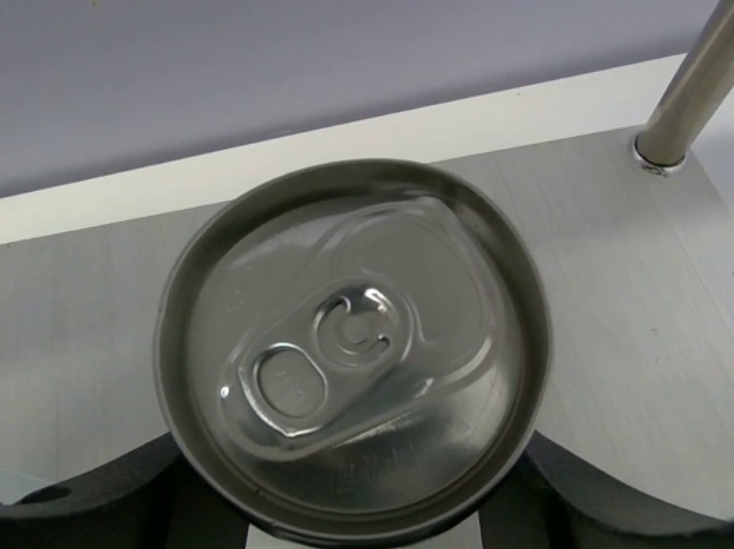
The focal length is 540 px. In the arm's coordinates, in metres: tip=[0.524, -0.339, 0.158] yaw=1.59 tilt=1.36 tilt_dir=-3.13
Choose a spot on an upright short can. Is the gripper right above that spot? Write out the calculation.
Upright short can: pixel (353, 346)
Where the gripper would land: (371, 399)
Error right in the picture ≈ -0.003 m
Error up in the picture ≈ -0.011 m, after correcting for the viewing angle (in raw pixels, the point is above the landing spot)
Picture right, in the arm's axes = (cos(yaw), sin(yaw)) = (cos(1.59), sin(1.59)) = (-0.019, 1.000)
Picture up, in the arm's axes = (-sin(yaw), cos(yaw)) = (-1.000, -0.019)
Move = error right × picture right + error up × picture up = -0.003 × (-0.019, 1.000) + (-0.011) × (-1.000, -0.019) = (0.011, -0.003) m
Goal = tip + move = (0.524, -0.339) + (0.011, -0.003) = (0.535, -0.342) m
Distance to move = √(0.011² + (-0.003)²) = 0.011 m
Lined up (within 0.02 m)? 0.011 < 0.02, so yes
